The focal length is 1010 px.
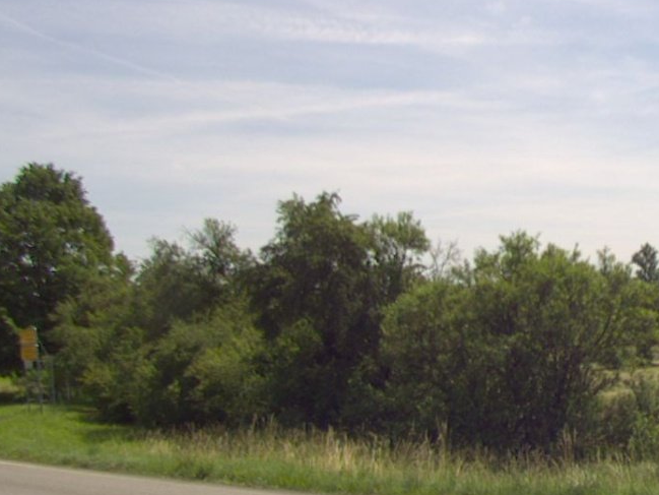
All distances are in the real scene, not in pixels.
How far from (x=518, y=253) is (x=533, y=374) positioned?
3087 mm

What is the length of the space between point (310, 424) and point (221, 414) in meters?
6.74

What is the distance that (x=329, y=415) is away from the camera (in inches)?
1170

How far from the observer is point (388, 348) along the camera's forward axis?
25.1 m

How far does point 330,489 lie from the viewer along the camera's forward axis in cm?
1456

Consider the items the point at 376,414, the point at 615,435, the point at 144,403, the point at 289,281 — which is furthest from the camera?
the point at 144,403

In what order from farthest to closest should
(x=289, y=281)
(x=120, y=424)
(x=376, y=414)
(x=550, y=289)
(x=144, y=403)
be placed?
(x=120, y=424), (x=144, y=403), (x=289, y=281), (x=376, y=414), (x=550, y=289)

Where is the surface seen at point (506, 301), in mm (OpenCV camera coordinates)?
(3818, 1099, 21841)

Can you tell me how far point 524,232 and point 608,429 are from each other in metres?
5.75

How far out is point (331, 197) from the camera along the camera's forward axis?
32.3 metres

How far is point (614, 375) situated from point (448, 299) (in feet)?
15.1

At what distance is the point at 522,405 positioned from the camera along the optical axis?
22853 mm

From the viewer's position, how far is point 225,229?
42.5 meters

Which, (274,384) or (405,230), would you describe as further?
(274,384)

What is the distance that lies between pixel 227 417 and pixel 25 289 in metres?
34.7

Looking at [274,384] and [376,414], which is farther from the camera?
[274,384]

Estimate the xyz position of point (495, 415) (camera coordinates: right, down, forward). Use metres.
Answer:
(4.00, 3.93, 24.33)

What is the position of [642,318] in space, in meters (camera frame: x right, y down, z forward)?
(7.07, 1.50, 22.29)

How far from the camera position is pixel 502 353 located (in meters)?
22.5

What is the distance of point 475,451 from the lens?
23430mm

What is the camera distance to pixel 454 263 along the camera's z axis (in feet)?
93.4

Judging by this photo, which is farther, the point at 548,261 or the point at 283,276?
the point at 283,276

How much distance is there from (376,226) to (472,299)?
4.78 m
